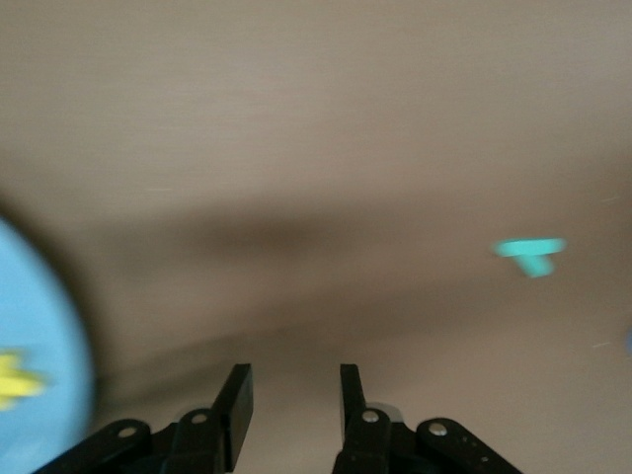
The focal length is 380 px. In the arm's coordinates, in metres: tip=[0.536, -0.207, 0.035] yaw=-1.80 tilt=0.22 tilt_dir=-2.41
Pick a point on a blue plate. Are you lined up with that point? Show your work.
Blue plate: at (44, 350)
Spot straight below the gripper: (285, 342)
Gap right in the image ≈ -0.109 m
Gap up in the image ≈ 0.014 m, ignoring height (the point only appears below the landing spot because of the viewpoint)
Image right, in the arm's axes = (cos(yaw), sin(yaw)) = (cos(-1.80), sin(-1.80)) = (-0.227, -0.974)
Image up, in the arm's axes = (-sin(yaw), cos(yaw)) = (0.974, -0.227)
Move = gap right · image right + gap up · image up = -0.109 · (-0.227, -0.974) + 0.014 · (0.974, -0.227) = (0.038, 0.103) m
Target = tip + move = (0.536, -0.207) + (0.038, 0.103) = (0.574, -0.104) m
Distance to move = √(0.038² + 0.103²) = 0.110 m
Lined up (within 0.02 m)? 0.110 ≥ 0.02, so no
